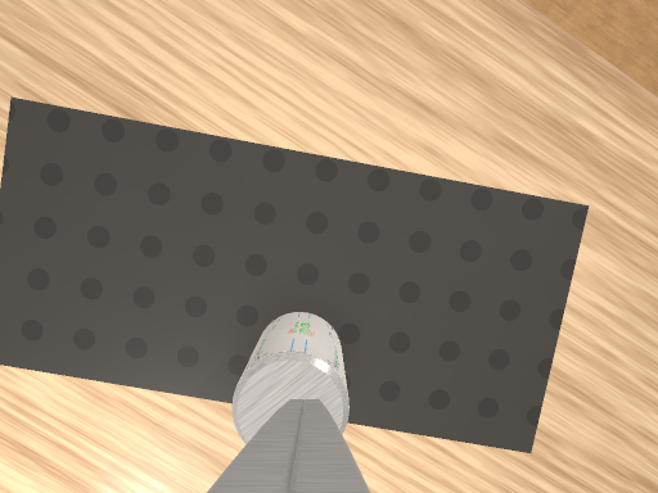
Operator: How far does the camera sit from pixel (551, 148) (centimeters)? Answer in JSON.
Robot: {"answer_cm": 35.3}
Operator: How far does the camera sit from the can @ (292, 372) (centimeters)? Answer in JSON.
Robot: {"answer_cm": 25.3}
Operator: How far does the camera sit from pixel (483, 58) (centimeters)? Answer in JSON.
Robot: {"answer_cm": 34.6}
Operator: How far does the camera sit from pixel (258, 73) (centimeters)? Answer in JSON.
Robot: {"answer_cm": 34.4}
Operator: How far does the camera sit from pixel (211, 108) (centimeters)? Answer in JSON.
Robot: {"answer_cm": 34.5}
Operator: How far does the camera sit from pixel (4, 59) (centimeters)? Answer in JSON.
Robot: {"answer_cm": 33.9}
